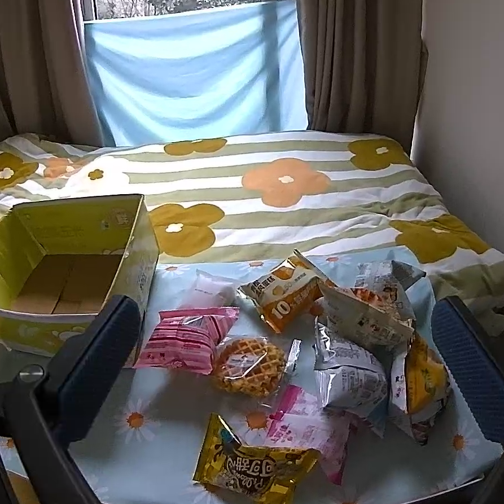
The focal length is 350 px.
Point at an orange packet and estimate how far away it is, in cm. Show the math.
Position in the image: (288, 294)
Endpoints: (258, 312), (313, 265)
Apparent span = √((313 − 258)² + (312 − 265)²) = 72 px
Real span ≈ 10.5 cm
Distance from the camera = focal length × real span / apparent span = 350 × 10.5 / 72 = 51.0 cm
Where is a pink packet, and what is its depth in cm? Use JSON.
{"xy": [187, 337], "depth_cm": 37.0}
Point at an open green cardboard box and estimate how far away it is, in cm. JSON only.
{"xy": [18, 331], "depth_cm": 33.4}
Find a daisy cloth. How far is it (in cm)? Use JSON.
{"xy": [146, 437], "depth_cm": 31.9}
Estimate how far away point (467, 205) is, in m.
1.104
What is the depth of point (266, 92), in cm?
164.1
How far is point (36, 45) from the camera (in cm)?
124.5
